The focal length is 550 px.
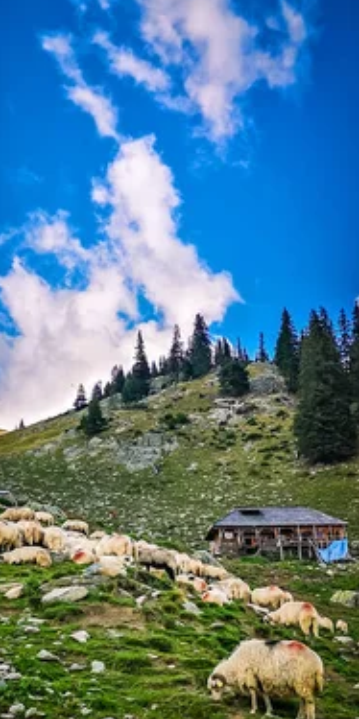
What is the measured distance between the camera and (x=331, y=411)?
243 ft

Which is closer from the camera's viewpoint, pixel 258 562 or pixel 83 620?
pixel 83 620

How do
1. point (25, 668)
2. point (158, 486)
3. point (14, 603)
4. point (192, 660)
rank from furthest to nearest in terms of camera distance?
point (158, 486) → point (14, 603) → point (192, 660) → point (25, 668)

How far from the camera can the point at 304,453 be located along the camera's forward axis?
75.2 meters

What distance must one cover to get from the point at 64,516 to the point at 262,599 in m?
21.2

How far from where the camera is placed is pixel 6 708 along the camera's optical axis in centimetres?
902

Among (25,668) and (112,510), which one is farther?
(112,510)

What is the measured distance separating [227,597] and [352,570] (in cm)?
2274

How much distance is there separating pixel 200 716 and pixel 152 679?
1749mm

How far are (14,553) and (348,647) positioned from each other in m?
12.7

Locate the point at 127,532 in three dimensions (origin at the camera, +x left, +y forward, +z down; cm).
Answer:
(455, 4713, 1524)

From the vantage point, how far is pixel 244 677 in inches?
423

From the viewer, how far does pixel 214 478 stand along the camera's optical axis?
7543 cm

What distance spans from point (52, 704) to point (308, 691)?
4706 millimetres

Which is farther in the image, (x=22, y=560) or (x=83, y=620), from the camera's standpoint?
(x=22, y=560)

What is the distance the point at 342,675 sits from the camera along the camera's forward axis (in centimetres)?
1568

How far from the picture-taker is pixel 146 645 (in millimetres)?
13533

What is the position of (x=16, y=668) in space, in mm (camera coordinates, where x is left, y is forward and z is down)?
(3241, 10714, 6189)

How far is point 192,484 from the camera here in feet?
244

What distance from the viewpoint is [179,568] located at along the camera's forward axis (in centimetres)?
2485

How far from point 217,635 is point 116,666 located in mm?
4614

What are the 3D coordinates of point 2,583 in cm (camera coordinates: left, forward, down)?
(587, 1786, 757)

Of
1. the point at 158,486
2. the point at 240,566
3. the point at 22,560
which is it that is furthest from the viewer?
the point at 158,486
